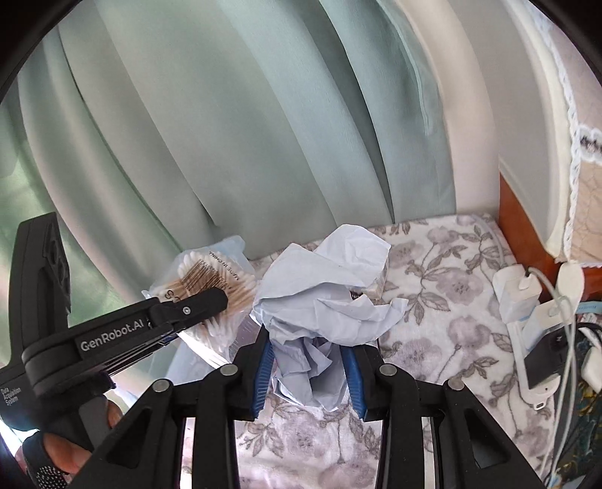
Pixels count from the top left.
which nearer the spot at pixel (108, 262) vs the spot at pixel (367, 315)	The spot at pixel (367, 315)
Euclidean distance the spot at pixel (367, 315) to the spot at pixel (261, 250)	481 mm
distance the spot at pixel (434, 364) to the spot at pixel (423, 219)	281 mm
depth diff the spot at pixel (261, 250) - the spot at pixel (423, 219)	155 mm
